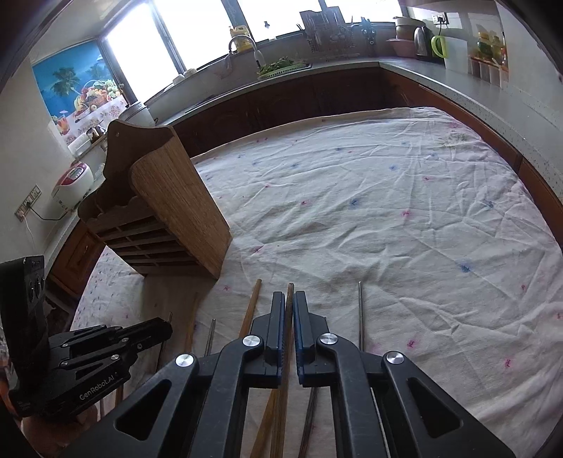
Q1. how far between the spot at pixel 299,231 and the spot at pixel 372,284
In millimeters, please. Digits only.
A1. 93

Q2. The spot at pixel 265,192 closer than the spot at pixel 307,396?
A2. No.

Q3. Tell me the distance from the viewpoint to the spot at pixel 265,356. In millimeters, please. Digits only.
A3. 75

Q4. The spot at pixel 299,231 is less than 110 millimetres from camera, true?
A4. No.

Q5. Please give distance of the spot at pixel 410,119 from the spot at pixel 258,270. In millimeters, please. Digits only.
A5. 378

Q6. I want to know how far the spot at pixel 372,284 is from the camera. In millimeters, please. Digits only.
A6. 162

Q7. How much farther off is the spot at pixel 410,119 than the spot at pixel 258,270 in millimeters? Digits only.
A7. 103

